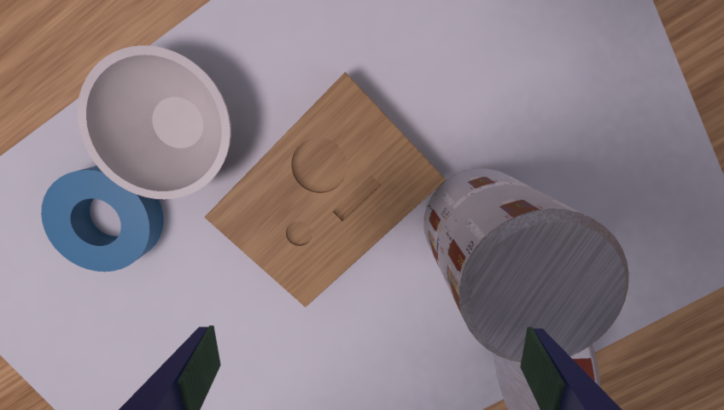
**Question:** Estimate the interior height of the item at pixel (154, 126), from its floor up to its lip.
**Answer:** 0.030 metres

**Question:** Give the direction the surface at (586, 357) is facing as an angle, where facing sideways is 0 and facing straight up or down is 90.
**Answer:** 52°

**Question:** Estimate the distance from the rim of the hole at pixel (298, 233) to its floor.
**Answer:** 0.003 metres

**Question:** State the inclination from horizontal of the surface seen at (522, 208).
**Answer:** 90°

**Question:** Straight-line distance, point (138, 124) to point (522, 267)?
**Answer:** 0.237 metres

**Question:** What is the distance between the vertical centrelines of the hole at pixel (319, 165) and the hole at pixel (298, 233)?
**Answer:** 0.046 metres

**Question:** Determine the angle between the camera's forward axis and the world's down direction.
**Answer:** 15°

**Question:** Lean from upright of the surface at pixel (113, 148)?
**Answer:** 29°

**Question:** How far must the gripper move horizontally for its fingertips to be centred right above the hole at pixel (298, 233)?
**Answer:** 0.043 metres

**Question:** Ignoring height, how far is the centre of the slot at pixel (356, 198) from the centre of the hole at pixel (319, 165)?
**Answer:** 0.031 metres

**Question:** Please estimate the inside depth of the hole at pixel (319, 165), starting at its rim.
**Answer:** 0.004 metres

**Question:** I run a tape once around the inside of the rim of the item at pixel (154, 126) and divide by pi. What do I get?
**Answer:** 0.076 metres

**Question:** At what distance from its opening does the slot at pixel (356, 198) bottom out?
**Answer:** 0.003 metres

